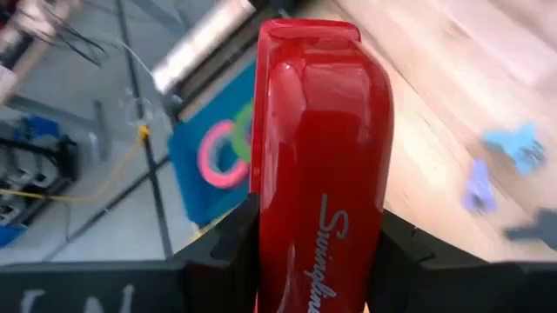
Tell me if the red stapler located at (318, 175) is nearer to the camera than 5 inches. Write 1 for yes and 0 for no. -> 1
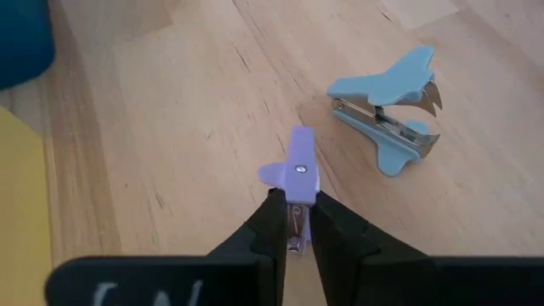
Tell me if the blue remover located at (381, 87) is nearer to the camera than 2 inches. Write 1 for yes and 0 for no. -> 0
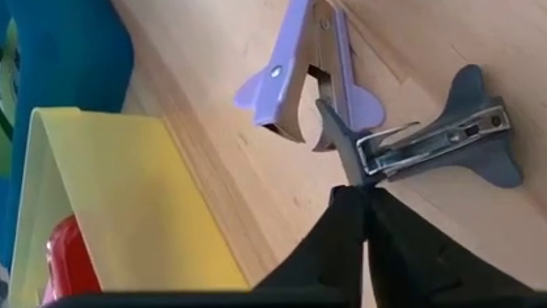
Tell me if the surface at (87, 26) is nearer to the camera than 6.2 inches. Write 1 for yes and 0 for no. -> 0
